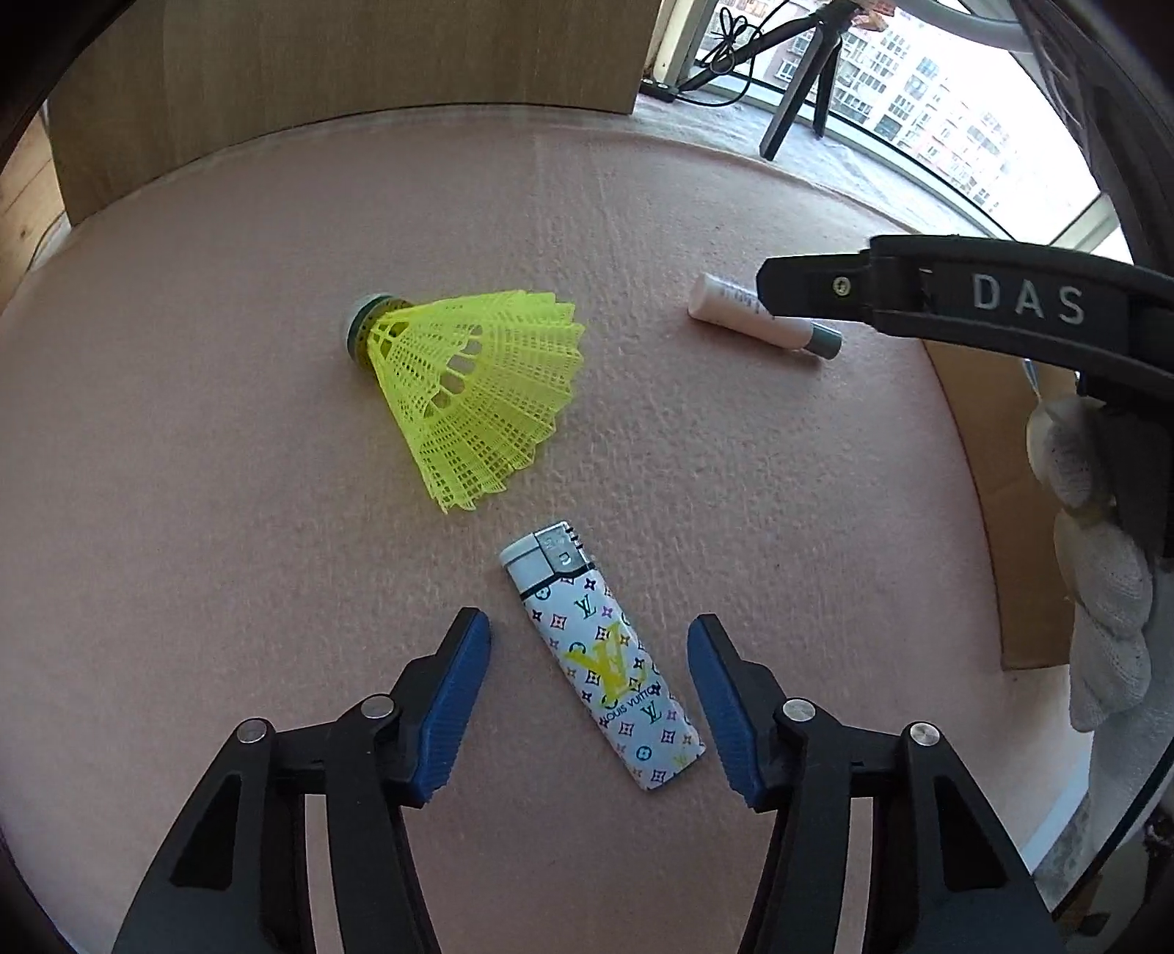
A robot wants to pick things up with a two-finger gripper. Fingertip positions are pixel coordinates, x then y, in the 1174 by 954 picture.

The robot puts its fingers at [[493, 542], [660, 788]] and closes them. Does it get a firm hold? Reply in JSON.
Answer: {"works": true}

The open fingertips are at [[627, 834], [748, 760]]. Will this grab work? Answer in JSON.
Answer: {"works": false, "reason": "misses"}

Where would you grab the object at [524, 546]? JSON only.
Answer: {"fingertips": [[533, 699], [663, 619]]}

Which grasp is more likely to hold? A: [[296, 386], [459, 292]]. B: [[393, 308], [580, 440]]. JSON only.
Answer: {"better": "A", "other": "slips"}

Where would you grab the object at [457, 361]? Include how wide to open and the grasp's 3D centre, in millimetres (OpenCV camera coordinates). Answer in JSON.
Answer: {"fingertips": [[351, 393], [598, 346]], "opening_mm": 79, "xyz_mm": [-34, -41, 130]}

